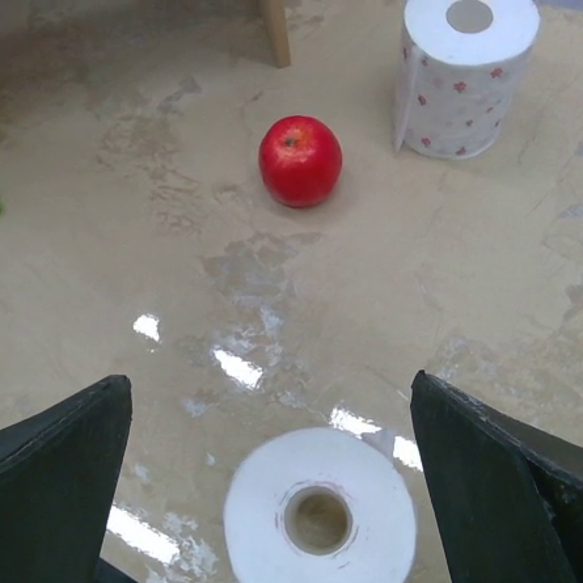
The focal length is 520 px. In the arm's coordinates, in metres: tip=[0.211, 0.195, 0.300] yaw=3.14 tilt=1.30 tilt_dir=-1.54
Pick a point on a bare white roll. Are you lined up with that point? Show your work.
Bare white roll: at (337, 582)
Going straight down, the gripper lands at: (311, 470)
Gap right in the image ≈ 0.012 m
Gap up in the image ≈ -0.060 m
Image right, in the arm's axes = (cos(yaw), sin(yaw)) = (cos(3.14), sin(3.14)) = (-1.000, 0.002)
Image up, in the arm's axes = (-sin(yaw), cos(yaw)) = (-0.002, -1.000)
Move = gap right × image right + gap up × image up = 0.012 × (-1.000, 0.002) + (-0.060) × (-0.002, -1.000) = (-0.012, 0.060) m
Goal = tip + move = (0.211, 0.195) + (-0.012, 0.060) = (0.199, 0.255) m
Distance to move = √((-0.012)² + 0.060²) = 0.061 m
Lined up (within 0.02 m)? 0.061 ≥ 0.02, so no
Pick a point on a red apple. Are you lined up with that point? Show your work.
Red apple: at (299, 156)
Going straight down, the gripper lands at: (311, 470)
Gap right in the image ≈ -0.004 m
Gap up in the image ≈ 0.268 m
Image right, in the arm's axes = (cos(yaw), sin(yaw)) = (cos(3.14), sin(3.14)) = (-1.000, 0.002)
Image up, in the arm's axes = (-sin(yaw), cos(yaw)) = (-0.002, -1.000)
Move = gap right × image right + gap up × image up = -0.004 × (-1.000, 0.002) + 0.268 × (-0.002, -1.000) = (0.003, -0.268) m
Goal = tip + move = (0.211, 0.195) + (0.003, -0.268) = (0.214, -0.073) m
Distance to move = √(0.003² + (-0.268)²) = 0.268 m
Lined up (within 0.02 m)? 0.268 ≥ 0.02, so no
